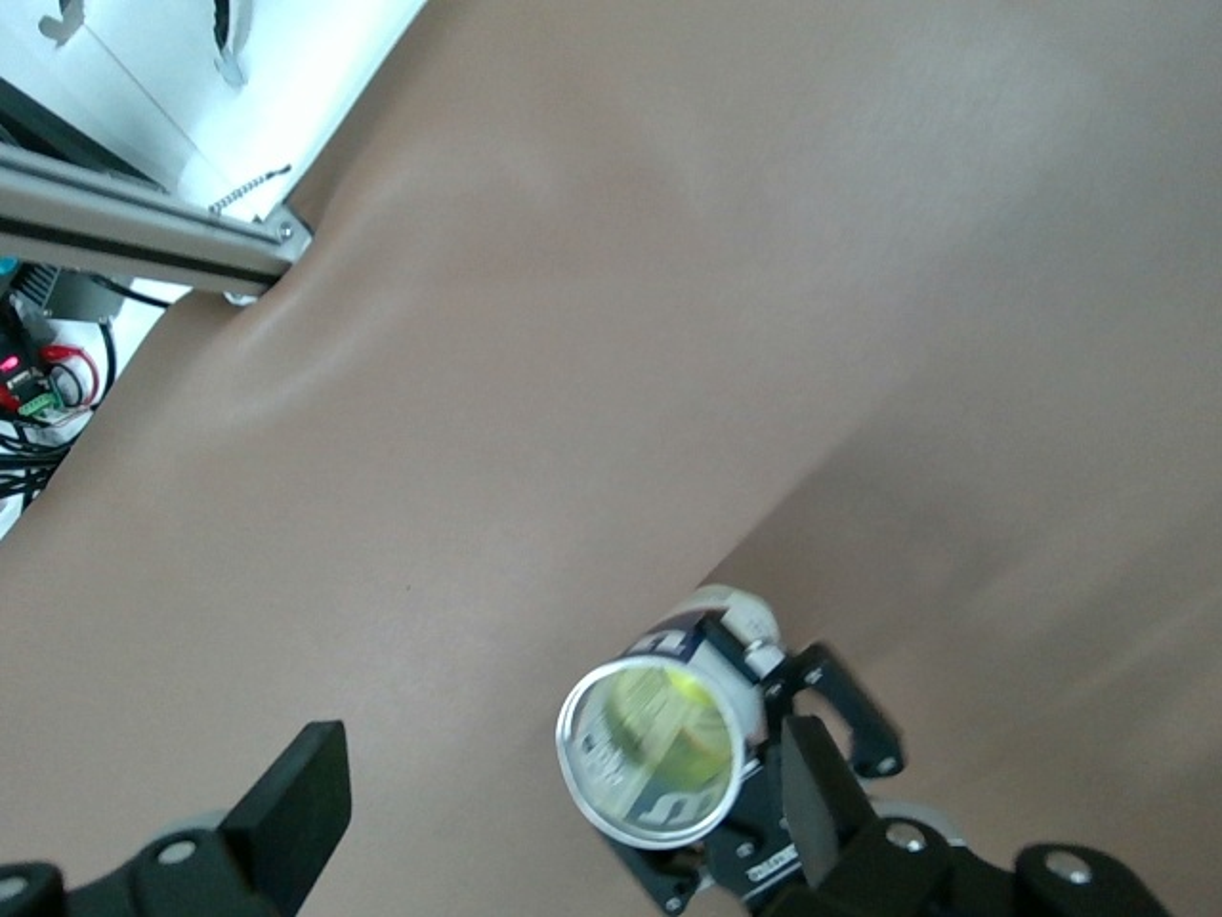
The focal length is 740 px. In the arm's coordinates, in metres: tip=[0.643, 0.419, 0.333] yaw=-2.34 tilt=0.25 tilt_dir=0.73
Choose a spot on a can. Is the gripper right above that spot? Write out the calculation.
Can: pixel (659, 730)
Where the gripper would land: (717, 502)
Offset right in the image: about -0.009 m
Offset up in the image: about -0.077 m
Image right, in the arm's axes = (cos(yaw), sin(yaw)) = (cos(-2.34), sin(-2.34)) = (-0.696, -0.718)
Image up, in the arm's axes = (-sin(yaw), cos(yaw)) = (0.718, -0.696)
Move = offset right * image right + offset up * image up = -0.009 * (-0.696, -0.718) + (-0.077) * (0.718, -0.696) = (-0.049, 0.060) m
Goal = tip + move = (0.643, 0.419) + (-0.049, 0.060) = (0.594, 0.479) m
Length of the move = sqrt((-0.049)^2 + 0.060^2) = 0.077 m
Lined up (within 0.02 m)? 0.077 >= 0.02, so no
